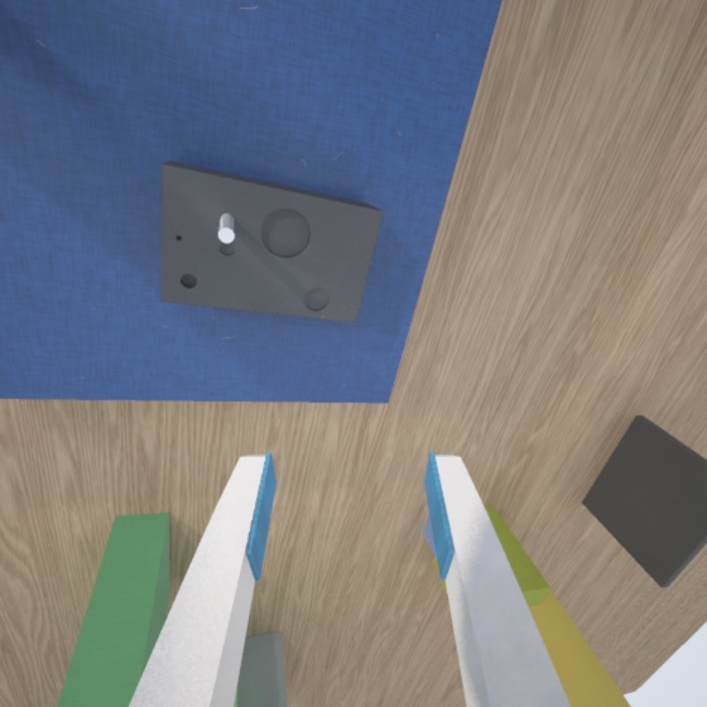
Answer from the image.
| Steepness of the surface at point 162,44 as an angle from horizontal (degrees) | 0 |
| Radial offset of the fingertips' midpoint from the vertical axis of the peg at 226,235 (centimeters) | 4.0 |
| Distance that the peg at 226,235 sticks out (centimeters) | 5.1 |
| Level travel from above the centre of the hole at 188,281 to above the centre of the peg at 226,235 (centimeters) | 5.7 |
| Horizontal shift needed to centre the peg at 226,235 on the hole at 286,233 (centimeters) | 4.4 |
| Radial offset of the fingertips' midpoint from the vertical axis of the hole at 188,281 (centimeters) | 7.1 |
